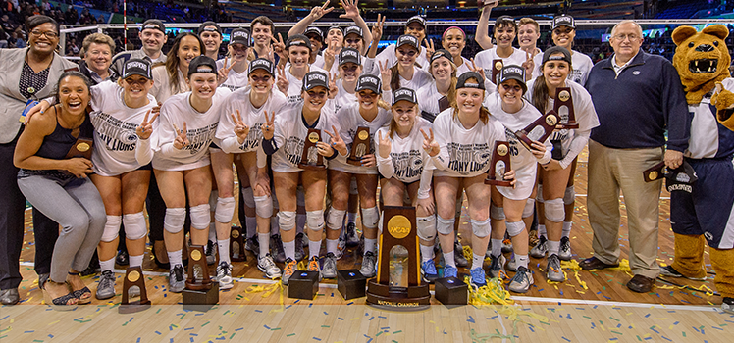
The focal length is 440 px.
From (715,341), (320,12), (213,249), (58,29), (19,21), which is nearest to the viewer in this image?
(715,341)

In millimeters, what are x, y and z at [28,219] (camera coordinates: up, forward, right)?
(-547, 5062, -3886)

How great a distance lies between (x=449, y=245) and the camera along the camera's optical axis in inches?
132

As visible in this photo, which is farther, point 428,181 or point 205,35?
point 205,35

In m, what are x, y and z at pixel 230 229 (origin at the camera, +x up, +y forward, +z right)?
(-0.47, 3.53, -1.10)

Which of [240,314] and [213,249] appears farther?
[213,249]

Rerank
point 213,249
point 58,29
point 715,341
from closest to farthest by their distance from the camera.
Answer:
point 715,341 → point 58,29 → point 213,249

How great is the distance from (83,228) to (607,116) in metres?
3.85

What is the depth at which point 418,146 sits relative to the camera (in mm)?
3359

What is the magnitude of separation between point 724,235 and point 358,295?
2.55 m

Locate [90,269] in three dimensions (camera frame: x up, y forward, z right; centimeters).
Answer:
(-80, 358, -225)

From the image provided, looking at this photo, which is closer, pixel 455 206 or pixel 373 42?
pixel 455 206

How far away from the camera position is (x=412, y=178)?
3.45 meters

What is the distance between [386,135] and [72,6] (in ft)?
58.2

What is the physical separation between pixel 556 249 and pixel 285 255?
2.23 metres

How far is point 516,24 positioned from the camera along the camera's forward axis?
447 cm

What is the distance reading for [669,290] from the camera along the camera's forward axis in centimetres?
331

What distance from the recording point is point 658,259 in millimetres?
3881

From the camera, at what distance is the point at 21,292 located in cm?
324

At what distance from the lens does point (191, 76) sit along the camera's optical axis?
10.1 ft

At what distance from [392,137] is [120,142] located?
1919 millimetres

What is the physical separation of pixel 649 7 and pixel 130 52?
958 inches

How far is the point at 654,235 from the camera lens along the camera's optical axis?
3.35 meters
